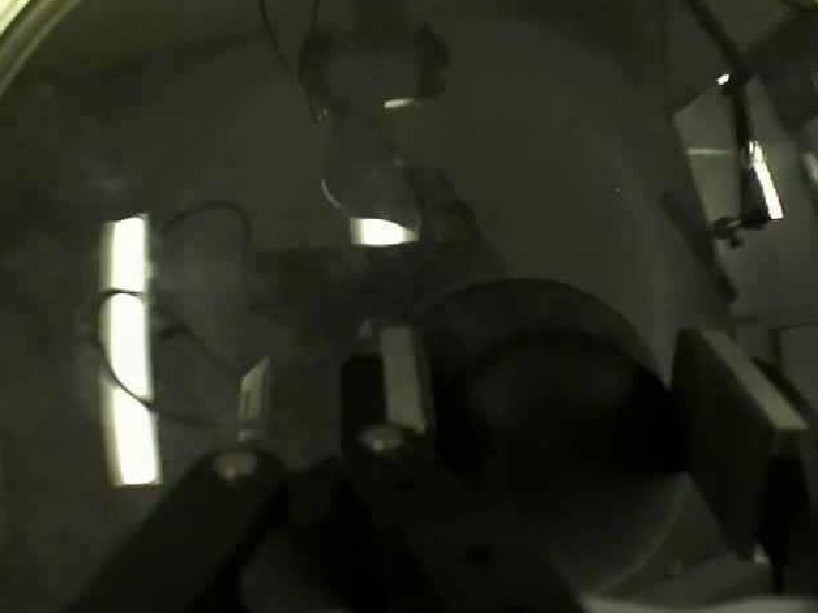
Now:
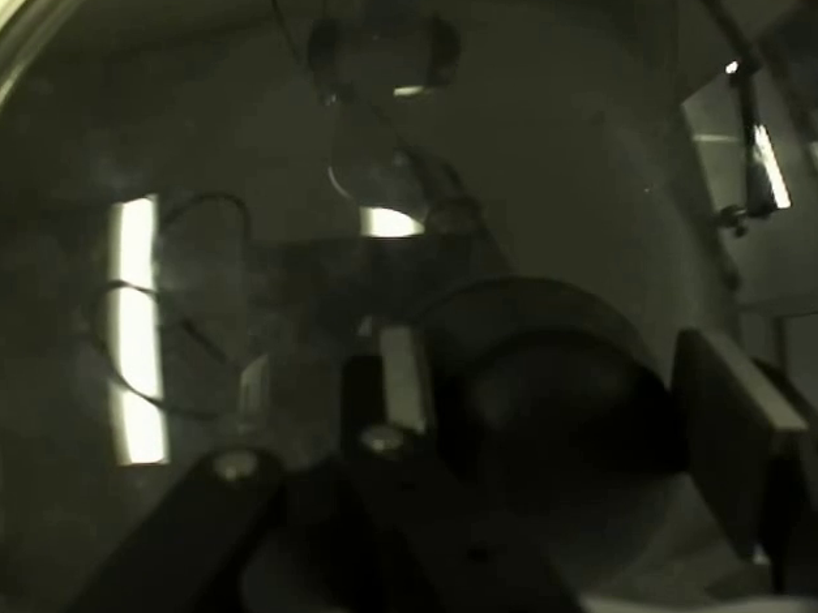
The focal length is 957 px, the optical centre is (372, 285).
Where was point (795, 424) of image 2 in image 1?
on the gripper
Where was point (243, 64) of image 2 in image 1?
[210, 83]
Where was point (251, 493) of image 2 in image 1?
on the gripper
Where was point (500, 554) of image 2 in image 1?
on the gripper
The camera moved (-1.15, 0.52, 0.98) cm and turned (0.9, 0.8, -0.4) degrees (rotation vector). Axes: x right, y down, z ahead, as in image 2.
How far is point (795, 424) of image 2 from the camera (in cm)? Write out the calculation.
In image 1: it moves with the camera, so can't triangulate
Depth by eye ≈ 13.2 cm
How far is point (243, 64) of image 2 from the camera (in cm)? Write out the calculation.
In image 1: (210, 83)
Lens distortion: small
With the camera's turn undone = (210, 83) rotated by (-0.9, -0.8, 0.4) degrees = (198, 97)
Shift in x = 198 - 243 = -45 px
Pixels from centre = 198 - 372 = -174 px
Depth = (focal length * move right - pixels from centre * move ahead) / shift = (957 * (-1.15) - (-174) * 0.98) / (-45) = (-1100.55 - (-170.52)) / (-45) = -930.03 / (-45) = 20.7 cm
